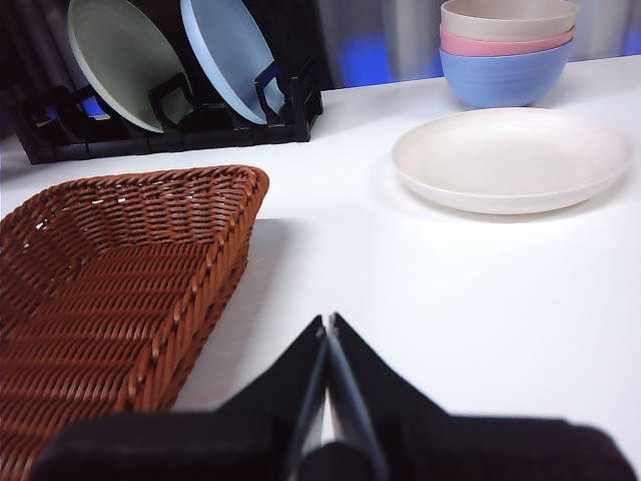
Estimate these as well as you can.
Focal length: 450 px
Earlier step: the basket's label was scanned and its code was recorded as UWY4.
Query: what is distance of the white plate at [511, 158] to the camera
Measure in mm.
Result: roughly 431 millimetres
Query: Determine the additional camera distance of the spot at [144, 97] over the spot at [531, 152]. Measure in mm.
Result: roughly 171 millimetres
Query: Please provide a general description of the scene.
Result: The photo shows a white tabletop viewed from just behind a dark gripper. Arranged on the table are a brown woven basket, a pale plate, a stack of bowls and a black rack holding plates. A curtain-like backdrop with blue patches is visible behind them.
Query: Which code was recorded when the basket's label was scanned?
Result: The recorded code was UWY4.
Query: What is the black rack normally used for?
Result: It is normally used for holding dishes upright while they dry or are stored.
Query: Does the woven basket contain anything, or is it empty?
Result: The visible part of the woven basket is empty.
